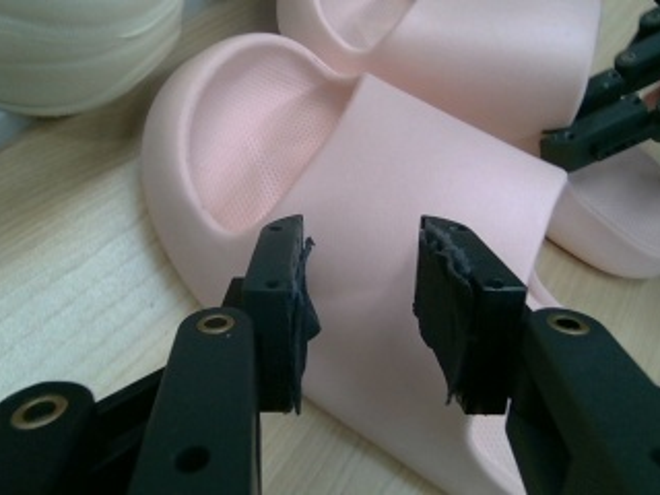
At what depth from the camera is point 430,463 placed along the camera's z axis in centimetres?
15.4

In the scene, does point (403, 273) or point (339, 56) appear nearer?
point (403, 273)

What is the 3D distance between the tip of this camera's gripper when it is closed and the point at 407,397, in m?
0.049

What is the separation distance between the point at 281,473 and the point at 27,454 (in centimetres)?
11.8

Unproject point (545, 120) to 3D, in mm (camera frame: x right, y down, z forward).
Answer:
(92, -54, 193)

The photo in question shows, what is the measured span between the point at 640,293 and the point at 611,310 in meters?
0.031

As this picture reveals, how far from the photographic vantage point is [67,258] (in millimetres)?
150

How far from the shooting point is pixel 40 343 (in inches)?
5.43

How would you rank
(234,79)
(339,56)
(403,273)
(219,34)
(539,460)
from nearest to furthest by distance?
(539,460) < (403,273) < (234,79) < (339,56) < (219,34)

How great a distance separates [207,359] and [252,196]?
0.109 metres

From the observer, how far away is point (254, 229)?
129 millimetres

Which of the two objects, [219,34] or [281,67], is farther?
[219,34]

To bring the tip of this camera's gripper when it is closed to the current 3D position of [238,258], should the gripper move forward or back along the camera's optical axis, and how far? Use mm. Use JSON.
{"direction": "forward", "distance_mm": 23}

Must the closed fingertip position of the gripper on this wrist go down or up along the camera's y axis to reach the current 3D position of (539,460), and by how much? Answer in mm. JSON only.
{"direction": "down", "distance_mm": 26}

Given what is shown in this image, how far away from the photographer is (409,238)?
0.130 metres

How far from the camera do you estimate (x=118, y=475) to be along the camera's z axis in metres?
0.061

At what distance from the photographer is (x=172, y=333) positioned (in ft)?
0.508

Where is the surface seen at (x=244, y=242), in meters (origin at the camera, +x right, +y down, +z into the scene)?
(-0.026, -0.002, 0.133)

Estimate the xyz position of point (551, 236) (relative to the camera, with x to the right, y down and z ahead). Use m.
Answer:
(0.121, -0.006, 0.248)

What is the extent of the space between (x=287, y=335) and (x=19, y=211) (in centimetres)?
12.6

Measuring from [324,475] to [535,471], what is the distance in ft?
0.345

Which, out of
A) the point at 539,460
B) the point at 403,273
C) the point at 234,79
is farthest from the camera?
the point at 234,79

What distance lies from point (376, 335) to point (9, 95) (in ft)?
0.451

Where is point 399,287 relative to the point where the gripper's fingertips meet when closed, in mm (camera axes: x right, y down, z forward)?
(13, 4, 15)

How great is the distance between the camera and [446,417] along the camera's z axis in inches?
5.28

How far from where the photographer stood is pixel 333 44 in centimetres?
18.9
